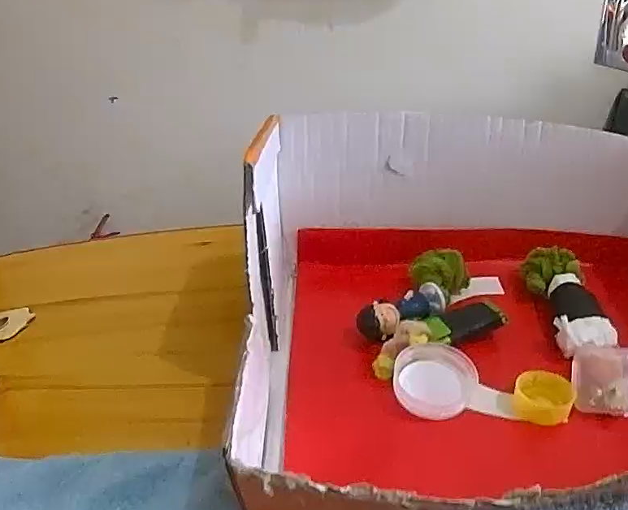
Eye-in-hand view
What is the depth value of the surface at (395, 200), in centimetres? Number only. 32.3
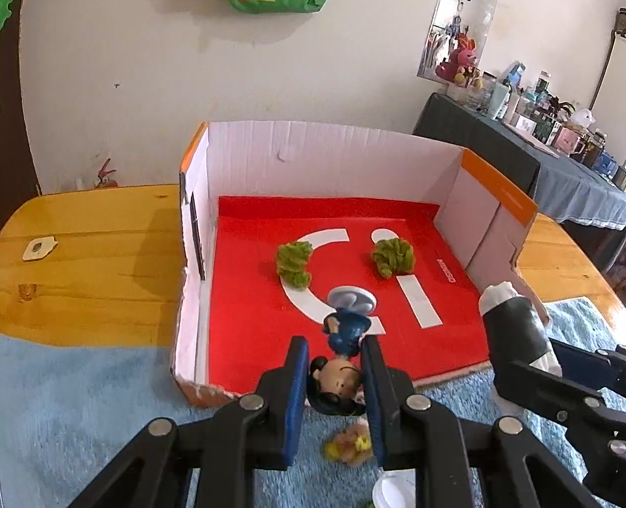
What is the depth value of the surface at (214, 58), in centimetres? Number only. 92.0
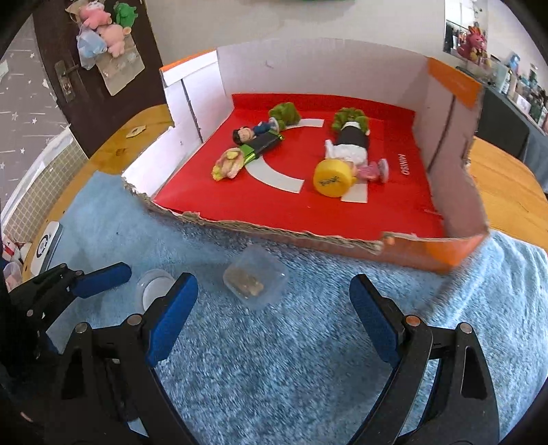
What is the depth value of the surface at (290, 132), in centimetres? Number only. 23.1
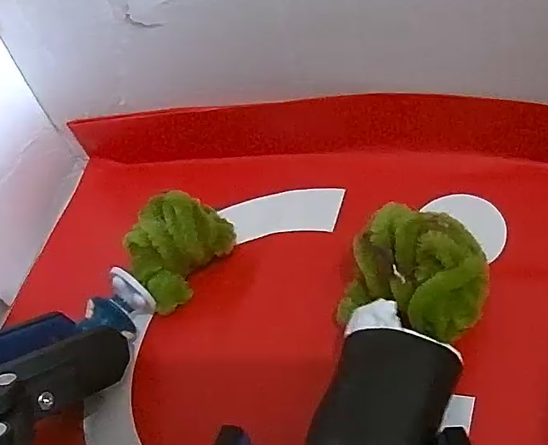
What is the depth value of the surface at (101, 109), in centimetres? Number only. 22.0
